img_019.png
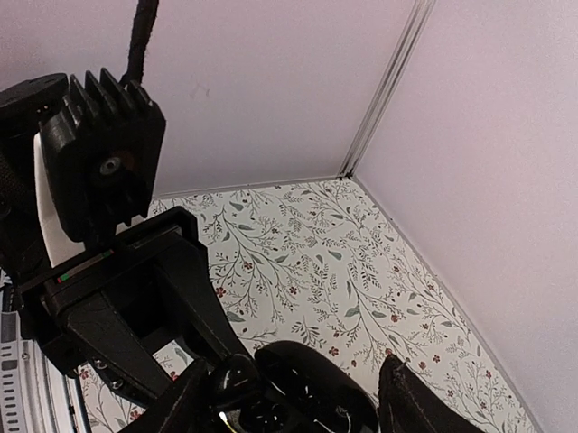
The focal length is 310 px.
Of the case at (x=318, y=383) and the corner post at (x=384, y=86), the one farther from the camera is the corner post.
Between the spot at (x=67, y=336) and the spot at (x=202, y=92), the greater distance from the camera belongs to the spot at (x=202, y=92).
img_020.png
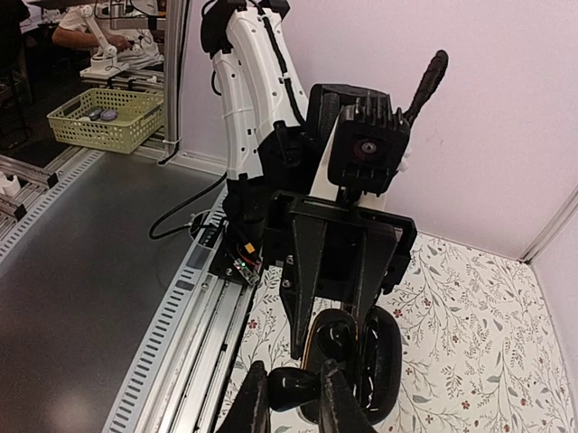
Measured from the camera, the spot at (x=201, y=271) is 0.488 m away.
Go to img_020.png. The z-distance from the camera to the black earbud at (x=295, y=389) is 0.081 m.
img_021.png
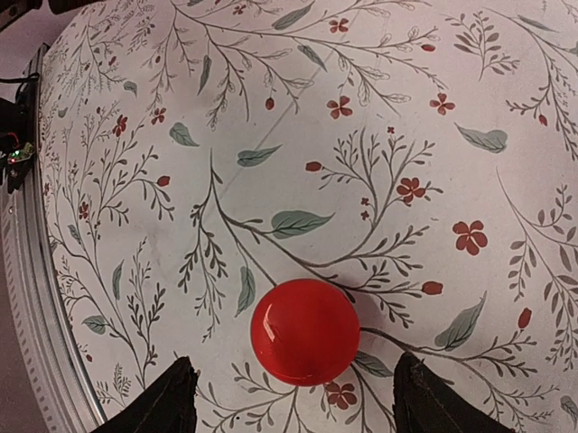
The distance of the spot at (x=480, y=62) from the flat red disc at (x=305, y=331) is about 0.165 m.
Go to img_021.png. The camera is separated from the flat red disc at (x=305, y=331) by 0.119 m.
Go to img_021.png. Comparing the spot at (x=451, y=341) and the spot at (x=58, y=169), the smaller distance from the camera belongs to the spot at (x=451, y=341).
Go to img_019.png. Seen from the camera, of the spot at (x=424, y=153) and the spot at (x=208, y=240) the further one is the spot at (x=424, y=153).
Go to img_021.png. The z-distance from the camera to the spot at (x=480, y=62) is 0.133 m.
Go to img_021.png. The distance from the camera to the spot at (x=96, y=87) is 0.251 m.
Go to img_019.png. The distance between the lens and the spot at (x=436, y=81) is 0.590 m.
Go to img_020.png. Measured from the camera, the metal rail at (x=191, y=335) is 0.403 m away.
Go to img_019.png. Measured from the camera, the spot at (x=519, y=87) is 0.433 m away.
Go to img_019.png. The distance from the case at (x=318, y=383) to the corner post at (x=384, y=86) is 0.753 m.
